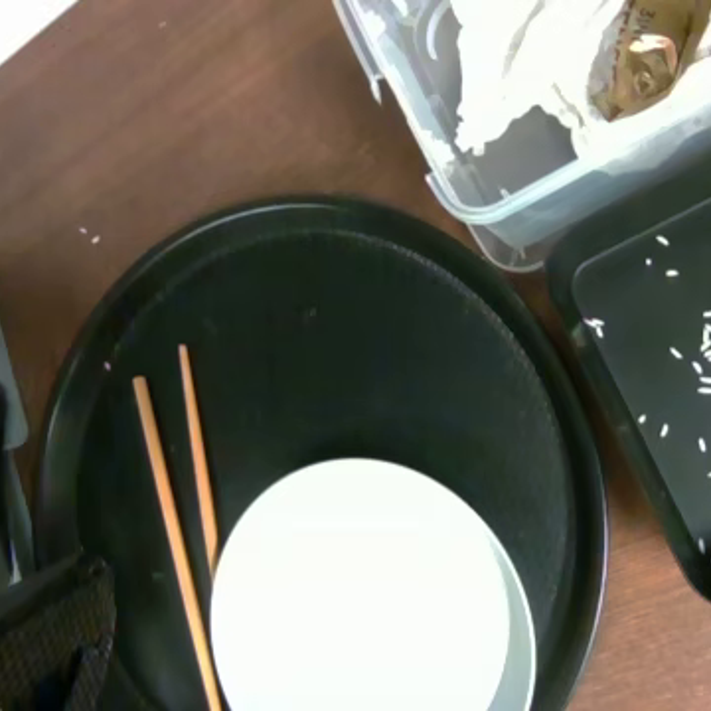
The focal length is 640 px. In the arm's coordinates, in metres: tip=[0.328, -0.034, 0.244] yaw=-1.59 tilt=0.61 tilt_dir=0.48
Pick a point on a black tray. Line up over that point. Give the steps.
Black tray: at (372, 354)
Spot straight below the gripper: (567, 466)
Offset right in the picture: about -0.108 m
Offset up in the picture: about 0.060 m
Picture right, in the arm's axes = (cos(yaw), sin(yaw)) = (cos(-1.59), sin(-1.59)) = (-0.019, -1.000)
Picture up, in the arm's axes = (-sin(yaw), cos(yaw)) = (1.000, -0.019)
Move = offset right * picture right + offset up * picture up = -0.108 * (-0.019, -1.000) + 0.060 * (1.000, -0.019) = (0.062, 0.107) m
Target = tip + move = (0.328, -0.034) + (0.062, 0.107) = (0.390, 0.073) m
Distance to move = sqrt(0.062^2 + 0.107^2) = 0.124 m
Lined up already (within 0.02 m)? 0.124 >= 0.02, so no
